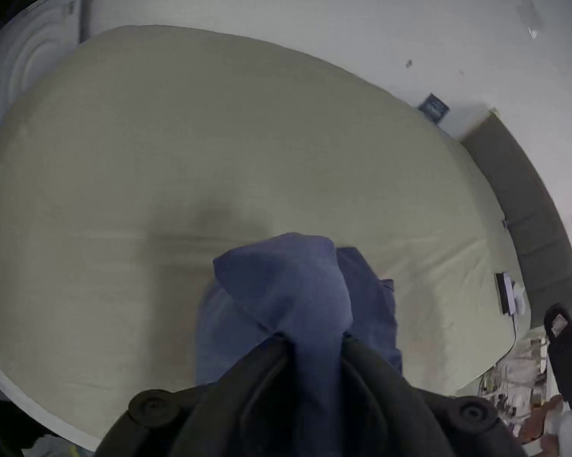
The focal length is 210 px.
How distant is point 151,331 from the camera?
189 millimetres

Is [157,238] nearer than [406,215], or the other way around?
[157,238]

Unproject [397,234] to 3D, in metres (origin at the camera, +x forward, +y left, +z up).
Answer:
(0.367, -0.210, -0.010)

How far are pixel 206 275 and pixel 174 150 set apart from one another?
0.664 ft

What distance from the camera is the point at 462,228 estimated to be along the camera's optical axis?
476mm

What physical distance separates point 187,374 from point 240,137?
14.00 inches

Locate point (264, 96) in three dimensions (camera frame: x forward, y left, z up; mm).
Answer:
(435, 57, 303)

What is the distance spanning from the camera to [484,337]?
1.107 feet

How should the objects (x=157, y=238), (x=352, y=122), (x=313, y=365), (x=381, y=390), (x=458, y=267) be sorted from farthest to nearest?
(x=352, y=122)
(x=458, y=267)
(x=157, y=238)
(x=313, y=365)
(x=381, y=390)

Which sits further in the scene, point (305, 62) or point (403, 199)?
point (305, 62)

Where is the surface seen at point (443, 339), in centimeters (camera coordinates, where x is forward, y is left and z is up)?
(29.6, -29.5, -21.5)

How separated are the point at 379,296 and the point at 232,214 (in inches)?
9.54

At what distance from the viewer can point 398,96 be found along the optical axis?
0.865 m

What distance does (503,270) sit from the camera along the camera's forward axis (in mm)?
484

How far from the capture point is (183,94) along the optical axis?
1.183ft

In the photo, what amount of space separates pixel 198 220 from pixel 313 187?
0.187 metres

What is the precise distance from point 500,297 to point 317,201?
69.1 cm

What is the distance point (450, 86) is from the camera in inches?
28.72

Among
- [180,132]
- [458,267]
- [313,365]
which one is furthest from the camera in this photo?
[458,267]

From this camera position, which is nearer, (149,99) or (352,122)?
(149,99)

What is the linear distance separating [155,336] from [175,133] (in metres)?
0.301

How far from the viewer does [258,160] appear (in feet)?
1.106

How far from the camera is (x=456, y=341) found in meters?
0.304
